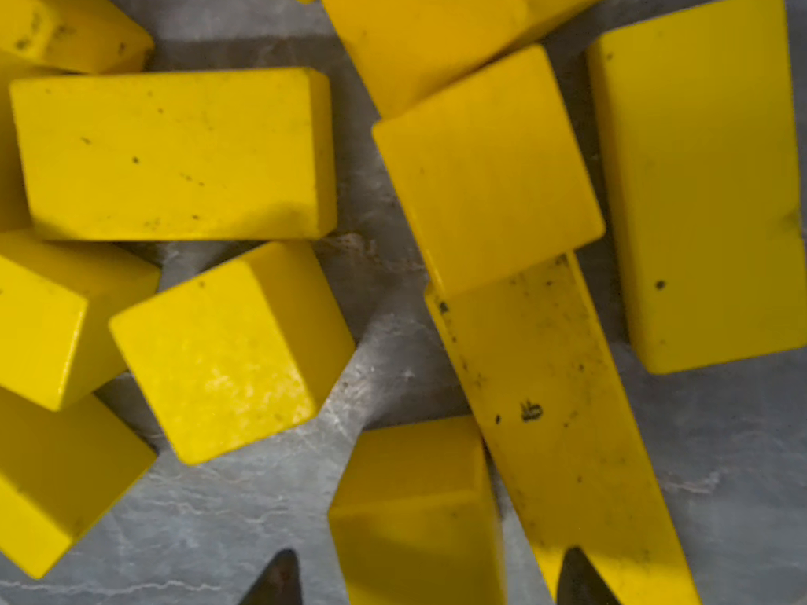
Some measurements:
- Cutting away the image from the bottom up, is the long bar gone before the small yellow block at (418, 532)?
- no
- Which direction, right or left in the image, do you nudge the long bar to move it farther from the small yellow block at (418, 532)?
- right
- If you crop this photo a little at a time from the top edge, which of the small yellow block at (418, 532) or the long bar gets cut off first?
- the long bar
